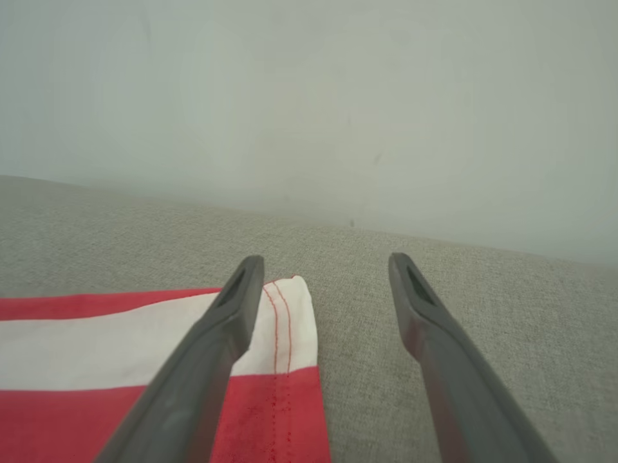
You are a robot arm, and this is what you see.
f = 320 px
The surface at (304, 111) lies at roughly 35.6 cm from the camera.
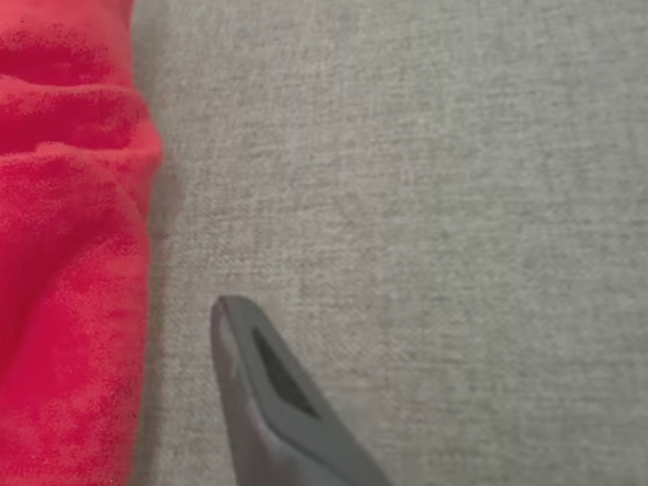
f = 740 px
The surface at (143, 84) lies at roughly 17.4 cm from the camera.
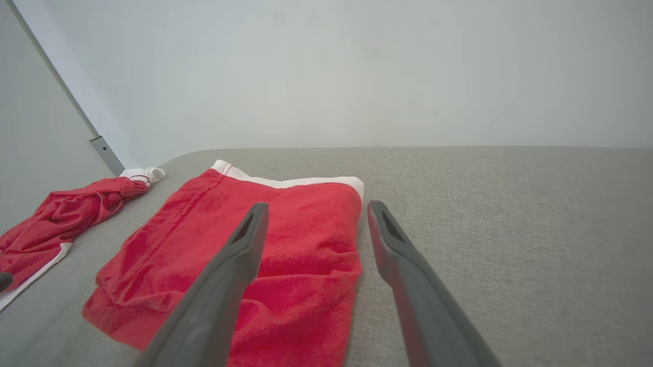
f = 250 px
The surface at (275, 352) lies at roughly 12.9 cm from the camera.
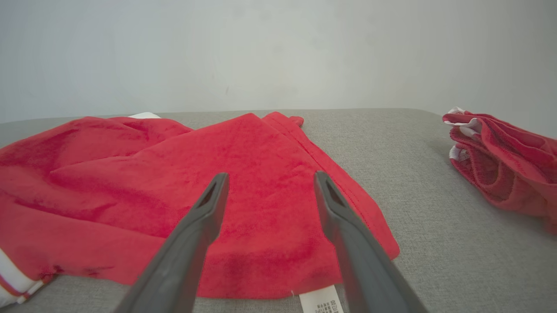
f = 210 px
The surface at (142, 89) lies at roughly 56.3 cm from the camera.
